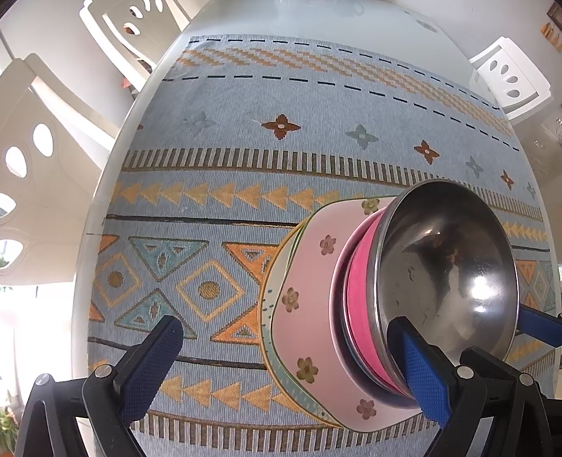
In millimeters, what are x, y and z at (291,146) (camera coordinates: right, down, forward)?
(11, -91, 268)

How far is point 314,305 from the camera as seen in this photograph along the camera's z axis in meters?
0.168

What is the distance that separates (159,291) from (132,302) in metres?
0.030

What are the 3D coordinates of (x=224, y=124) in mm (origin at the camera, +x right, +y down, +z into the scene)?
(-66, -123, 273)

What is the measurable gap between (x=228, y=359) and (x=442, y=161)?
0.349m

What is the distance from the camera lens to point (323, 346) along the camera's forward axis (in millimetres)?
158

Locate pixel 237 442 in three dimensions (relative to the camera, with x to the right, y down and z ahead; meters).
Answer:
(-0.038, 0.185, 0.160)

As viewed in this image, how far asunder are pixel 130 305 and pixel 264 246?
0.139 meters

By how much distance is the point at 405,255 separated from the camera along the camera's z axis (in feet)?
0.490

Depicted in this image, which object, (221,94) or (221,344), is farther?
(221,94)

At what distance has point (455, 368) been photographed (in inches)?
2.38

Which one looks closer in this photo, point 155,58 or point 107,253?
point 107,253

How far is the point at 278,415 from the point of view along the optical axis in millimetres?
173

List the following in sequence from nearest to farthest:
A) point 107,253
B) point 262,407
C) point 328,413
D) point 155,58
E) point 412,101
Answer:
point 328,413 < point 262,407 < point 107,253 < point 412,101 < point 155,58

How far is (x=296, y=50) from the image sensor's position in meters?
0.347

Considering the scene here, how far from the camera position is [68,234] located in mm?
278

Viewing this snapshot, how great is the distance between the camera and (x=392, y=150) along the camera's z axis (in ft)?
0.923

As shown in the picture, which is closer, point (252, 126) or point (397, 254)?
point (397, 254)

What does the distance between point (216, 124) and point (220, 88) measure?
0.070 metres

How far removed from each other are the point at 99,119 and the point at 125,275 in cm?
31.8

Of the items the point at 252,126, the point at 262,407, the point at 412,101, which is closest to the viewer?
the point at 262,407

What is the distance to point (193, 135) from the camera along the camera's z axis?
0.265m

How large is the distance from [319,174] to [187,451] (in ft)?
0.997
